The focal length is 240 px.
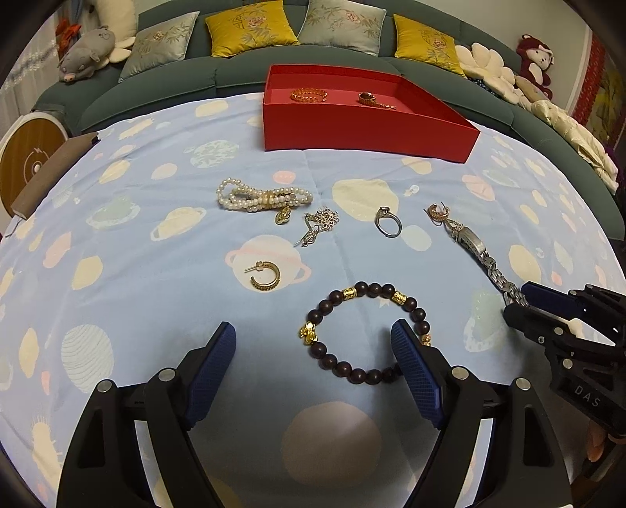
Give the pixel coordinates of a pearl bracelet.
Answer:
(263,198)

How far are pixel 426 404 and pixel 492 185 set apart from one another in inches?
10.85

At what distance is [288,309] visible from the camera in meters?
0.128

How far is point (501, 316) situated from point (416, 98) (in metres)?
0.358

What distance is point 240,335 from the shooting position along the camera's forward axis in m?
0.117

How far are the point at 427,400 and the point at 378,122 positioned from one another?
0.222 metres

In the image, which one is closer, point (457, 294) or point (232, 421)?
point (232, 421)

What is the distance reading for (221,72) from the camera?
2.051ft

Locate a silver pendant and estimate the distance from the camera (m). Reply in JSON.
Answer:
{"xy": [319, 225], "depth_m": 0.163}

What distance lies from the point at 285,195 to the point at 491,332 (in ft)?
0.560

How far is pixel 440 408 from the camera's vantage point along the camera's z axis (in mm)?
60

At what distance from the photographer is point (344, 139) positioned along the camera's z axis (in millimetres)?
212

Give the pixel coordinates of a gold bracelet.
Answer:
(308, 94)

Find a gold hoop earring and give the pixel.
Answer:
[266,274]

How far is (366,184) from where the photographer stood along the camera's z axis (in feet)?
0.630

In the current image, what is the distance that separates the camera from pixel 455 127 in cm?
19.7

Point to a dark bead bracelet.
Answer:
(366,330)

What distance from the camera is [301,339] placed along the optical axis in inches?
4.68

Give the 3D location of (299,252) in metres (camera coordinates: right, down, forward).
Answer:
(-0.009, -0.006, 0.149)

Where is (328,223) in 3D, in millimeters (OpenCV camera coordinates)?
(10, -27, 164)

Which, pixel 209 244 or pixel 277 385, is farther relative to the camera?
pixel 209 244

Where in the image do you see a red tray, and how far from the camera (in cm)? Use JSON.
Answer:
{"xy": [368, 133], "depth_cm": 20.7}

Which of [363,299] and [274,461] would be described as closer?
[274,461]
